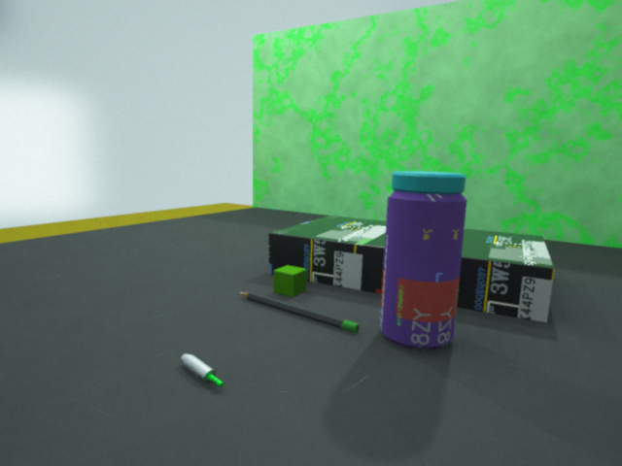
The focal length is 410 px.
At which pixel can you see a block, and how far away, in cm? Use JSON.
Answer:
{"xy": [290, 281], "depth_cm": 44.1}

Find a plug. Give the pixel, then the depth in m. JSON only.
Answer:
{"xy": [200, 369], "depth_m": 0.276}

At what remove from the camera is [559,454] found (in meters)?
0.216

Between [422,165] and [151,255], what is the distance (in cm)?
61.5

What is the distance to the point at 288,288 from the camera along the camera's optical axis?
444 mm

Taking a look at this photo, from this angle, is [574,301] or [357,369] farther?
[574,301]

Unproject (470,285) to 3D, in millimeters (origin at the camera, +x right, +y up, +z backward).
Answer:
(164, -54, -417)

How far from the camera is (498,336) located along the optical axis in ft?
1.179

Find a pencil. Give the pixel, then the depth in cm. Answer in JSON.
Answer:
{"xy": [303, 312], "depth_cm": 38.7}

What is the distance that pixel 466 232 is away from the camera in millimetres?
557

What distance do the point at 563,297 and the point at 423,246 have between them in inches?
10.54

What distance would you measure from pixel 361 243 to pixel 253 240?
0.311 metres

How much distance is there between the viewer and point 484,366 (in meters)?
0.306

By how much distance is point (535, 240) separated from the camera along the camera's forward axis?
51.5 centimetres

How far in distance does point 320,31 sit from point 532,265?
839 millimetres

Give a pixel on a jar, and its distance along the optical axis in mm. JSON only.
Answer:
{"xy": [422, 258], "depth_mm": 310}

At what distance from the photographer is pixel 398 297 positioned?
324 mm

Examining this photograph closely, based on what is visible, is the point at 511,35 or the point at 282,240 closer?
the point at 282,240

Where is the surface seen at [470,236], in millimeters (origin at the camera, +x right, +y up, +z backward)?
(208, -4, -530)

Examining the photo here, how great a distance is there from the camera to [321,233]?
0.522 metres

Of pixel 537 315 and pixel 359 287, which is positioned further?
pixel 359 287
